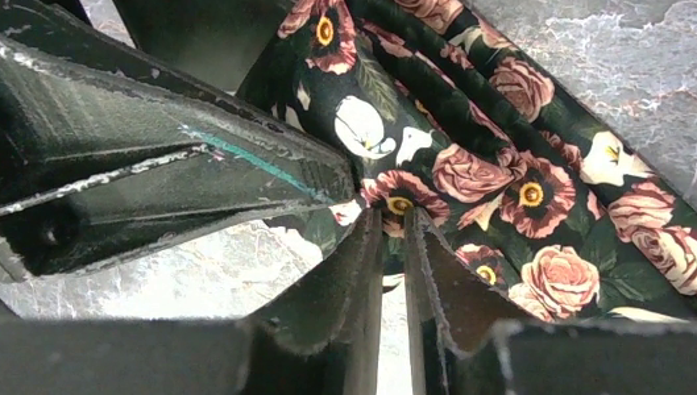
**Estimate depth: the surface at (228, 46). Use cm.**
Maybe 18.1 cm.

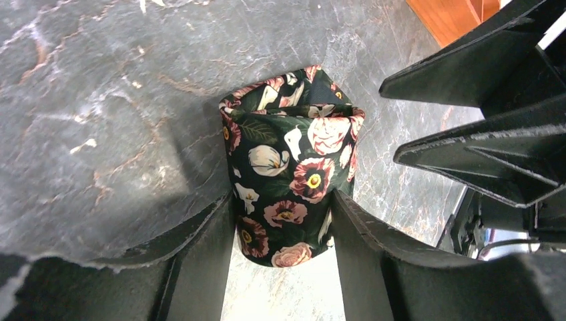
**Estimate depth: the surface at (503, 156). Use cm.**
Maybe 14.9 cm.

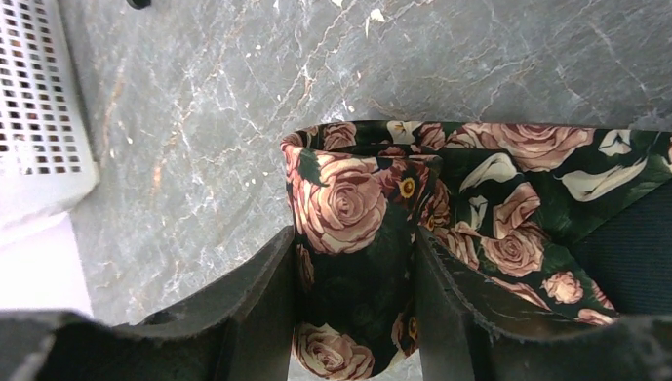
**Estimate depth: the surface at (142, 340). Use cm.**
Maybe 4.3 cm.

